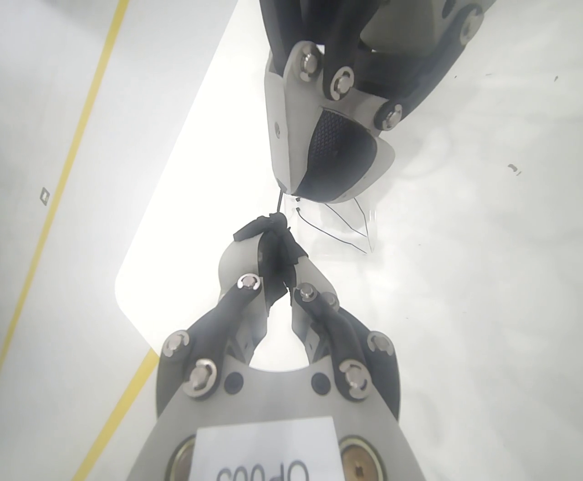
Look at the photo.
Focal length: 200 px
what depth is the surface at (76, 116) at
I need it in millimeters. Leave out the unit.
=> 1740
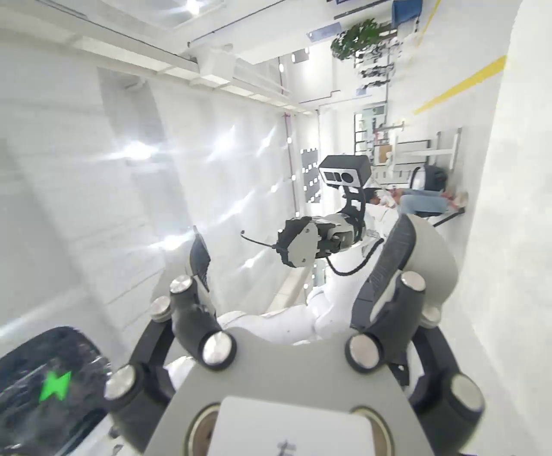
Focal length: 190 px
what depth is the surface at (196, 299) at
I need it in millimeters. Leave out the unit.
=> 75
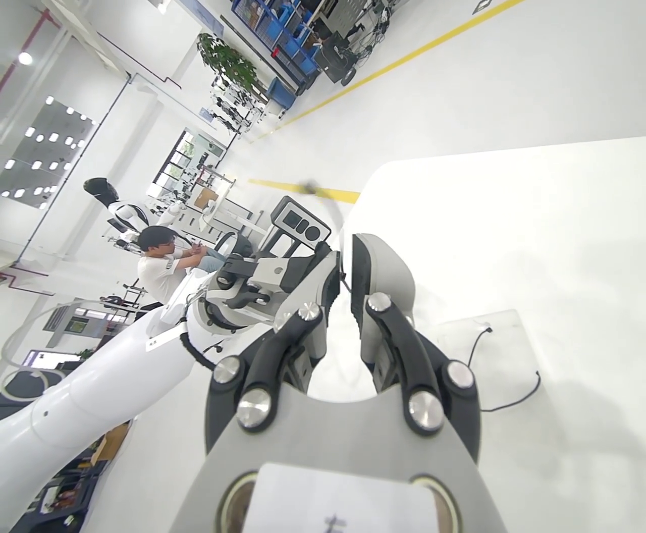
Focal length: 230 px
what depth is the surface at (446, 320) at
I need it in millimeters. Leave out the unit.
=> 265
